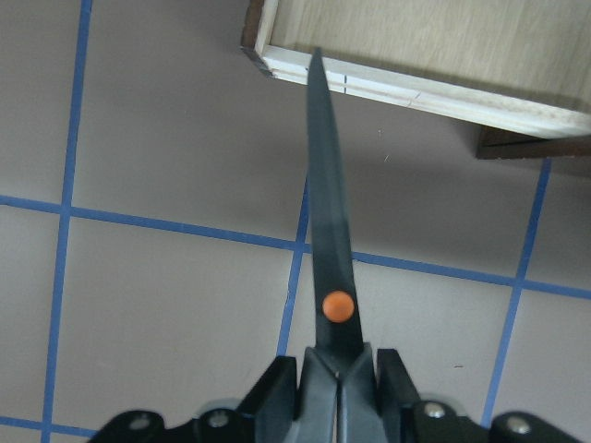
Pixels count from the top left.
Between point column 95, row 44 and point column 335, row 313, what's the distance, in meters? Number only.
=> 0.392
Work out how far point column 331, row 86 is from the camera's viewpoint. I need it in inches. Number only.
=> 13.7
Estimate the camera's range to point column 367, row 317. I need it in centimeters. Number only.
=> 45.2
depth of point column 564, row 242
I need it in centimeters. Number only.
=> 44.8
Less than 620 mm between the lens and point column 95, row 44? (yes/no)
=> Yes.
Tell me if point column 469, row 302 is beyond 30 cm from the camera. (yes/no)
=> Yes.
